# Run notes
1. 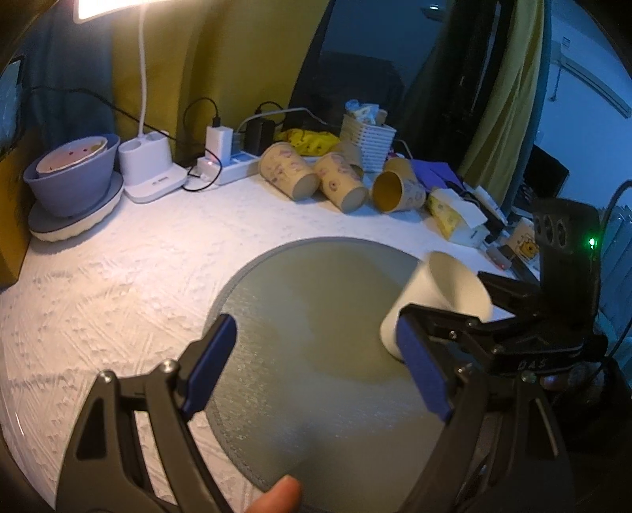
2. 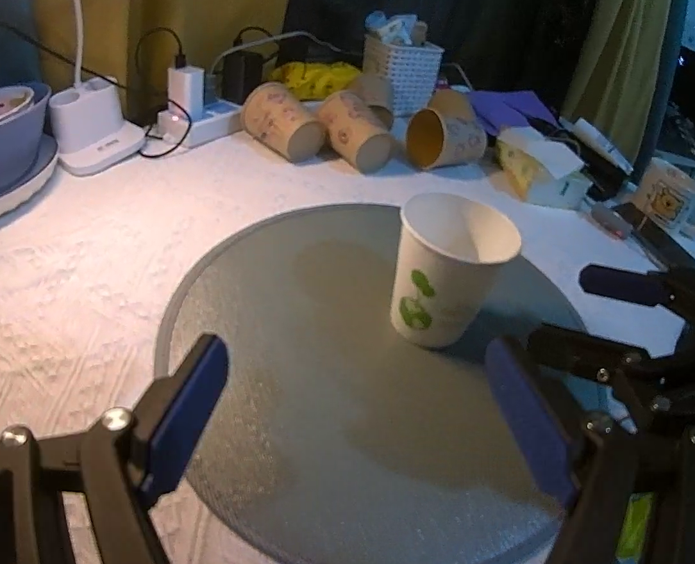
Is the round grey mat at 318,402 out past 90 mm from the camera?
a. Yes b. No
a
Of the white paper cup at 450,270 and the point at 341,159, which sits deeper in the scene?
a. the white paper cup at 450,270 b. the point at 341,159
b
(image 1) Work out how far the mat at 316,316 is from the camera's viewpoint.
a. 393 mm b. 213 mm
b
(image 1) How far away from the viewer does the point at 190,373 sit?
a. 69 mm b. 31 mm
a
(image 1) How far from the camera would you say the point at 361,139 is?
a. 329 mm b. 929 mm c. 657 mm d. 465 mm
d
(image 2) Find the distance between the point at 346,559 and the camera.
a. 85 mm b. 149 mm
b
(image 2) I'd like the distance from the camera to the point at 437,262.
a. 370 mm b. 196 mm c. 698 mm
b
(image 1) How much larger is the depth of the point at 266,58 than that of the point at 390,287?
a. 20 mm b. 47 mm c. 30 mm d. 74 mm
b
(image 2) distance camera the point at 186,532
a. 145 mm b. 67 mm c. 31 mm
a
